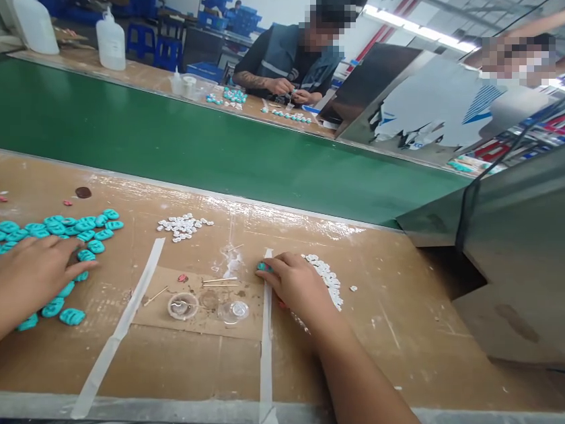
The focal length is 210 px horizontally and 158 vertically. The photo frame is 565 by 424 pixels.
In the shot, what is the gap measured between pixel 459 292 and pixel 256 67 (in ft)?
4.245

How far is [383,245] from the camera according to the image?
23.33 inches

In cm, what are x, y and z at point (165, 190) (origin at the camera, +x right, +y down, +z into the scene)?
(-23.2, -5.7, 38.3)

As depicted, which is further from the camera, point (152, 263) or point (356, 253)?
point (356, 253)

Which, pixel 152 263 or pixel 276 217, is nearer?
pixel 152 263

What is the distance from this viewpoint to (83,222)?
24.3cm

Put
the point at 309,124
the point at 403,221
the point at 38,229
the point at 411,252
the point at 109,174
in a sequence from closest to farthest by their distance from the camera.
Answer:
the point at 38,229 → the point at 109,174 → the point at 411,252 → the point at 403,221 → the point at 309,124

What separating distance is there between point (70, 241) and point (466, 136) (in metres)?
1.461

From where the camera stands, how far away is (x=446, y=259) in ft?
2.213

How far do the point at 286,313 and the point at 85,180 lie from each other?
0.449 m

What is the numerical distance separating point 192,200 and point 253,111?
0.723 metres

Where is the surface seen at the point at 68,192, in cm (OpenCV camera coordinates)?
(-35.4, -4.3, 27.2)

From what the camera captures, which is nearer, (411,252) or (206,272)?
(206,272)

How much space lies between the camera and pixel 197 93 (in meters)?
0.728

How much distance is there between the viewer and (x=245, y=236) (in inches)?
15.85

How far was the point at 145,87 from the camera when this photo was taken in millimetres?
640

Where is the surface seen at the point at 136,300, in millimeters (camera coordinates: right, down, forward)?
(-187, 156, 238)

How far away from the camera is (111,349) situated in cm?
19.8

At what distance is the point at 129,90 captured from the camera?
2.249 ft

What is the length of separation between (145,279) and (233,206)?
0.248 m

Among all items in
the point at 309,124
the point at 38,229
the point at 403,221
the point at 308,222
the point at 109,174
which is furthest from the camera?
the point at 309,124

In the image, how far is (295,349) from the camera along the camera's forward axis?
0.314m

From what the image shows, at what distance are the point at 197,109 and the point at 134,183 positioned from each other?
0.612 m
